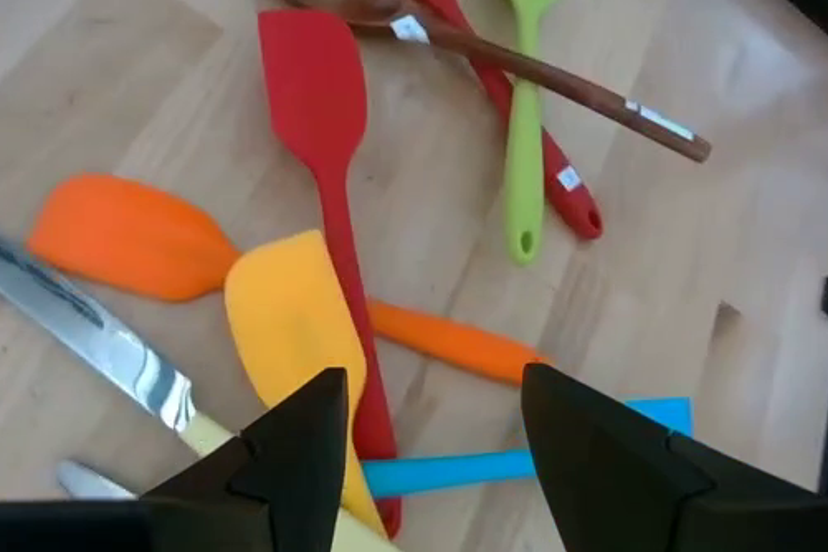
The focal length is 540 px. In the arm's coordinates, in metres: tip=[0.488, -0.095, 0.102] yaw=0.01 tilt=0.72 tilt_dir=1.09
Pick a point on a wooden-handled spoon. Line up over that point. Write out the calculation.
Wooden-handled spoon: pixel (559, 86)
Where the gripper would land: (308, 407)
Gap right in the picture ≈ 0.101 m
Gap up in the picture ≈ 0.142 m
Picture right, in the arm's axes = (cos(yaw), sin(yaw)) = (cos(0.01), sin(0.01)) = (1.000, 0.010)
Picture up, in the arm's axes = (-sin(yaw), cos(yaw)) = (-0.010, 1.000)
Move = gap right * picture right + gap up * picture up = 0.101 * (1.000, 0.010) + 0.142 * (-0.010, 1.000) = (0.100, 0.143) m
Target = tip + move = (0.488, -0.095) + (0.100, 0.143) = (0.588, 0.048) m
Length of the move = sqrt(0.100^2 + 0.143^2) = 0.174 m
Lined up to begin with (within 0.02 m)? 0.174 >= 0.02, so no
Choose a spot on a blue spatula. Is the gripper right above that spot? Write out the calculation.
Blue spatula: pixel (511, 458)
Where the gripper would land: (308, 407)
Gap right in the picture ≈ 0.072 m
Gap up in the picture ≈ -0.019 m
Picture right, in the arm's axes = (cos(yaw), sin(yaw)) = (cos(0.01), sin(0.01)) = (1.000, 0.010)
Picture up, in the arm's axes = (-sin(yaw), cos(yaw)) = (-0.010, 1.000)
Move = gap right * picture right + gap up * picture up = 0.072 * (1.000, 0.010) + (-0.019) * (-0.010, 1.000) = (0.072, -0.018) m
Target = tip + move = (0.488, -0.095) + (0.072, -0.018) = (0.560, -0.113) m
Length of the move = sqrt(0.072^2 + (-0.018)^2) = 0.074 m
Lined up (within 0.02 m)? 0.074 >= 0.02, so no
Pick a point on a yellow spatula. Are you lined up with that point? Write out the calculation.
Yellow spatula: pixel (290, 344)
Where the gripper would land: (308, 407)
Gap right in the picture ≈ -0.016 m
Gap up in the picture ≈ 0.016 m
Picture right, in the arm's axes = (cos(yaw), sin(yaw)) = (cos(0.01), sin(0.01)) = (1.000, 0.010)
Picture up, in the arm's axes = (-sin(yaw), cos(yaw)) = (-0.010, 1.000)
Move = gap right * picture right + gap up * picture up = -0.016 * (1.000, 0.010) + 0.016 * (-0.010, 1.000) = (-0.016, 0.016) m
Target = tip + move = (0.488, -0.095) + (-0.016, 0.016) = (0.472, -0.079) m
Length of the move = sqrt((-0.016)^2 + 0.016^2) = 0.023 m
Lined up (within 0.02 m)? 0.023 >= 0.02, so no
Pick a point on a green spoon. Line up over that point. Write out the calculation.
Green spoon: pixel (524, 109)
Where the gripper would land: (308, 407)
Gap right in the picture ≈ 0.086 m
Gap up in the picture ≈ 0.129 m
Picture right, in the arm's axes = (cos(yaw), sin(yaw)) = (cos(0.01), sin(0.01)) = (1.000, 0.010)
Picture up, in the arm's axes = (-sin(yaw), cos(yaw)) = (-0.010, 1.000)
Move = gap right * picture right + gap up * picture up = 0.086 * (1.000, 0.010) + 0.129 * (-0.010, 1.000) = (0.085, 0.130) m
Target = tip + move = (0.488, -0.095) + (0.085, 0.130) = (0.573, 0.035) m
Length of the move = sqrt(0.085^2 + 0.130^2) = 0.155 m
Lined up to begin with (within 0.02 m)? 0.155 >= 0.02, so no
